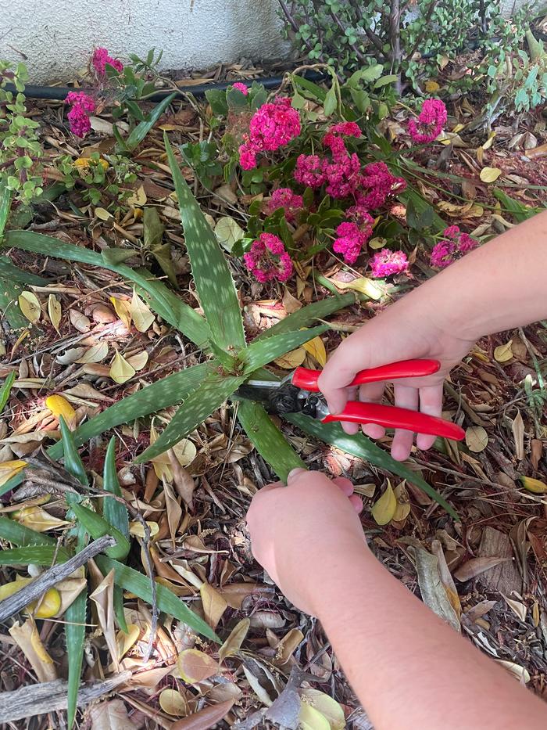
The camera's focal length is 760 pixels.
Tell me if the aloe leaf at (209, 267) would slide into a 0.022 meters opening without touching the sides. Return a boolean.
false
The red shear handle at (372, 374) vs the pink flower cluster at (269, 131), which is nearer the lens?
red shear handle
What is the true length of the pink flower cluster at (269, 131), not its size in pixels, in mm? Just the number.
77
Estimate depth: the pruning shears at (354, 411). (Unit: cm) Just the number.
65.7
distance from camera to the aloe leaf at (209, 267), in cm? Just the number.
72.1
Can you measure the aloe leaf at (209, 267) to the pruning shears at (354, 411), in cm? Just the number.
19.7
